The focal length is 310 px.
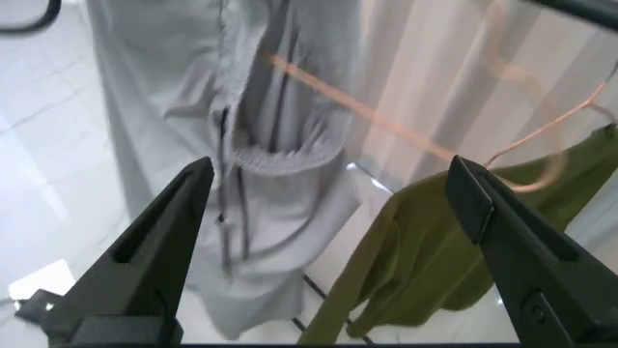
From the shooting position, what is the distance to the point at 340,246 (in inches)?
54.52

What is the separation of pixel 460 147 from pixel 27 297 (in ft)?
5.472

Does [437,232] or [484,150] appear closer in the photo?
[437,232]

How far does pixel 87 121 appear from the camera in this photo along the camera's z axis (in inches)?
67.60

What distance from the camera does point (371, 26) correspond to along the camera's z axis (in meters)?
1.242

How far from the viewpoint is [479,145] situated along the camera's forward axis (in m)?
1.192

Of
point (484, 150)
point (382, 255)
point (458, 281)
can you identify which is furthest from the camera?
point (484, 150)

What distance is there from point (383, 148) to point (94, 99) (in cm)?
172.5

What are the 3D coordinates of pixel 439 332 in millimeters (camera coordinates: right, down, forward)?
(514, 599, 1165)

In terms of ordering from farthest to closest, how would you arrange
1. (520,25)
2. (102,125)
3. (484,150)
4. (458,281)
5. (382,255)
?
(102,125) → (484,150) → (520,25) → (458,281) → (382,255)

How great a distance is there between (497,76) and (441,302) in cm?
77.2

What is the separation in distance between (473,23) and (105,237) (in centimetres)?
157.8

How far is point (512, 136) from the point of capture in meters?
1.086

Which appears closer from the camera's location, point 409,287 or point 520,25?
point 409,287

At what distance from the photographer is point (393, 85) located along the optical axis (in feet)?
4.466

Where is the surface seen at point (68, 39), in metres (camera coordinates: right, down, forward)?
(-1.776, -1.013, 2.316)

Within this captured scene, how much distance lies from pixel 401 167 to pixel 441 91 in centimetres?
43.6

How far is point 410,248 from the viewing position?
530 mm

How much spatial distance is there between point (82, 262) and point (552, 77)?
1726mm

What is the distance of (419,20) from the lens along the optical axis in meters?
1.153

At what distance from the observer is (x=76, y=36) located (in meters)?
2.378

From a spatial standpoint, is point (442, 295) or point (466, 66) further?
point (466, 66)

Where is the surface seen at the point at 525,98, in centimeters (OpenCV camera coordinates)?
(72.9, -24.9, 100.8)
